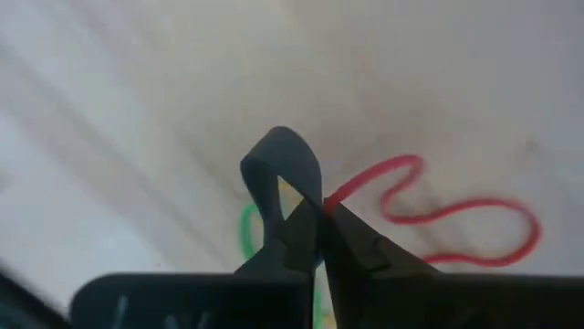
what is distance of the spot at pixel [132, 115] to the camera
Report lengths in centimeters. Reply in plain English.

That's 12.6 centimetres.

What's the range from the camera to the spot at pixel [359, 290] (centimeters)? Reply in plain English.

About 6.4 centimetres.

What depth would a depth sensor at the camera report for the spot at pixel [140, 87] (centimeters)? Reply in plain English.

12.2 centimetres, roughly.

what depth is the spot at pixel [45, 89] at
Report lengths in centimeters. Reply in plain English.

12.3 centimetres, roughly.

how about the spot at pixel [35, 165], is it farther than 6 centimetres from the camera

yes

